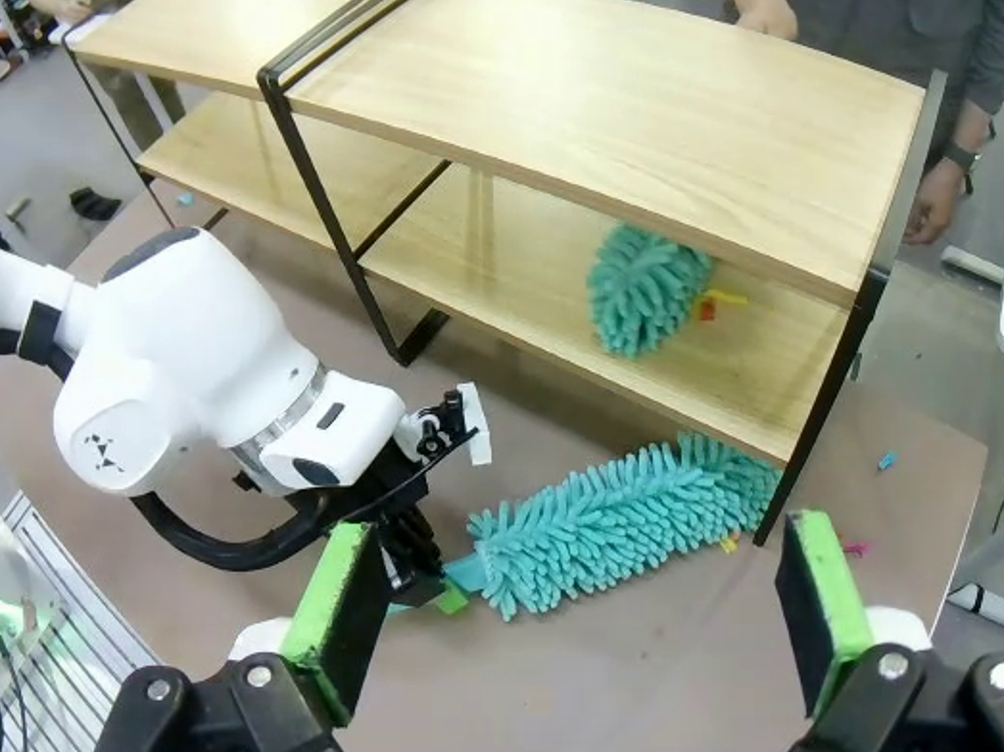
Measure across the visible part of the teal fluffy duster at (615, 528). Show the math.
Actual size ≈ 8.6 cm
Endpoints: (591, 469), (634, 574)
Apparent size = √((634 − 591)² + (574 − 469)²) = 113 px
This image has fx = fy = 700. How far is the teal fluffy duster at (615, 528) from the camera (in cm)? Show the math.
Depth = focal length × actual size ÷ apparent size = 700 × 8.6 ÷ 113 = 53.3 cm
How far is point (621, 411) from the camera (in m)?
0.61
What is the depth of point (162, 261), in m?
0.31
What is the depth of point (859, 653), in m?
0.09
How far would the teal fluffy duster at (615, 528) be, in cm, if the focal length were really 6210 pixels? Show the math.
Depth = focal length × actual size ÷ apparent size = 6210 × 8.6 ÷ 113 = 472.6 cm
